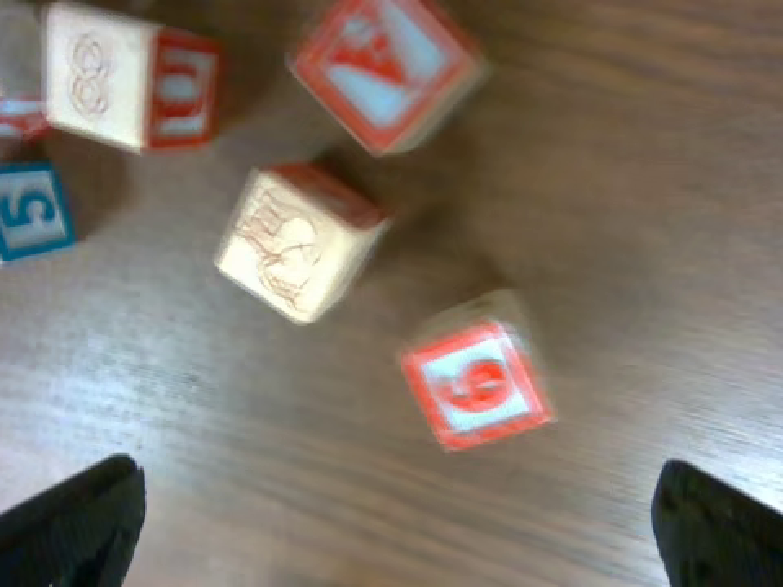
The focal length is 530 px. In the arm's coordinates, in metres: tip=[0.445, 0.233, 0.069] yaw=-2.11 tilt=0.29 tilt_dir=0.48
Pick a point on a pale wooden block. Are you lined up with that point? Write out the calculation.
Pale wooden block: at (305, 230)
Spot straight below the gripper: (440, 381)
Gap right in the image ≈ -0.035 m
Gap up in the image ≈ 0.037 m
Image right, in the arm's axes = (cos(yaw), sin(yaw)) = (cos(-2.11), sin(-2.11)) = (-0.513, -0.858)
Image up, in the arm's axes = (-sin(yaw), cos(yaw)) = (0.858, -0.513)
Move = gap right · image right + gap up · image up = -0.035 · (-0.513, -0.858) + 0.037 · (0.858, -0.513) = (0.050, 0.011) m
Goal = tip + move = (0.445, 0.233) + (0.050, 0.011) = (0.495, 0.244) m
Length of the move = √(0.050² + 0.011²) = 0.051 m
Lined up (within 0.02 m)? 0.051 ≥ 0.02, so no
